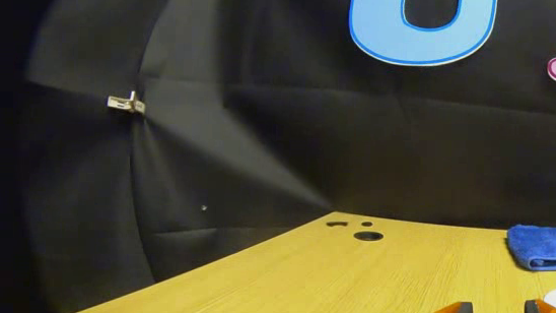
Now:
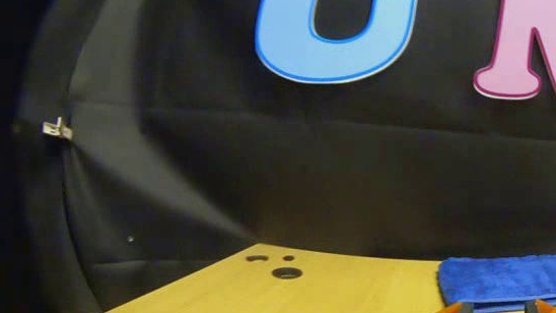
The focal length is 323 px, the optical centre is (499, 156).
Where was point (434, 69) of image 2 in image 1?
[514, 56]
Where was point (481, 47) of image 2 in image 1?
[554, 39]
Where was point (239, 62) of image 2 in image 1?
[330, 45]
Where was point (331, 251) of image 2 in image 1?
[406, 219]
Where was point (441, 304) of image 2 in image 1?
[513, 261]
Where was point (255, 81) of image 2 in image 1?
[345, 63]
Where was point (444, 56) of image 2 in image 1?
[522, 45]
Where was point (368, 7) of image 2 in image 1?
[455, 0]
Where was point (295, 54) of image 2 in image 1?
[388, 39]
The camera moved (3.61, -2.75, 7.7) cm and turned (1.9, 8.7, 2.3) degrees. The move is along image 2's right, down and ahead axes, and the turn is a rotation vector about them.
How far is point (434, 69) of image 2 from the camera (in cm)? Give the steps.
Match in image 1: (514, 56)
Lens distortion: too large to triangulate
Depth ≈ 49.5 cm
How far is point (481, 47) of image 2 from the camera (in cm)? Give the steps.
Match in image 1: (554, 39)
Lens distortion: too large to triangulate
Depth ≈ 51.0 cm
